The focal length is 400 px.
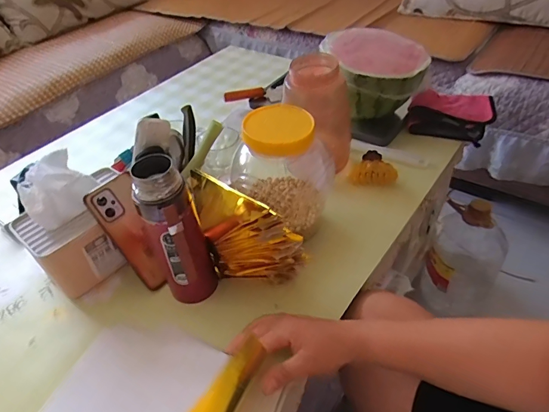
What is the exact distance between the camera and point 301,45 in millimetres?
1408

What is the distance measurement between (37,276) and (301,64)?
535mm

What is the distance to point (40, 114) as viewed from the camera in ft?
4.186

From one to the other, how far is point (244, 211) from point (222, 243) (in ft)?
0.223

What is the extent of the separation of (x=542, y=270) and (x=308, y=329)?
40.72 inches

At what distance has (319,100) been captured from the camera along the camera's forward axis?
2.101 feet

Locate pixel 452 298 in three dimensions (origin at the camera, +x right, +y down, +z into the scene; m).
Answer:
(0.469, 0.243, 1.051)

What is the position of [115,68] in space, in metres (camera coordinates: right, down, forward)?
(-0.558, -0.481, 1.398)

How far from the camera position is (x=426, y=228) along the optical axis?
3.046 feet

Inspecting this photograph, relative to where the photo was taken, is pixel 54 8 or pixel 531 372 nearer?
pixel 531 372

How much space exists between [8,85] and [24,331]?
1068mm

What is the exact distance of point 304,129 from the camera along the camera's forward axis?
0.543m

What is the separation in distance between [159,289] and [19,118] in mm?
974

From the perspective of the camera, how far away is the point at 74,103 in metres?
1.336

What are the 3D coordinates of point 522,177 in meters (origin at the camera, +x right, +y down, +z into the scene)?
(0.723, -0.084, 1.161)

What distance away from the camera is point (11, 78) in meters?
1.352

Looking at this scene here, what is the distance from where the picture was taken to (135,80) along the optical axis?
4.763 feet

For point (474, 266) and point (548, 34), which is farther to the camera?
point (548, 34)

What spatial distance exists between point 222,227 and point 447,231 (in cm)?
73.2

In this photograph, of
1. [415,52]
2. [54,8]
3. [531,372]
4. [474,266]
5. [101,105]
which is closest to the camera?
[531,372]

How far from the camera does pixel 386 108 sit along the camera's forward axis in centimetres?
77.5

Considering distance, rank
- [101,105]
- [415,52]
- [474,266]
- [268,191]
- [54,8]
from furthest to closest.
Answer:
[54,8]
[101,105]
[474,266]
[415,52]
[268,191]

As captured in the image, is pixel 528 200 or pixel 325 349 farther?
pixel 528 200
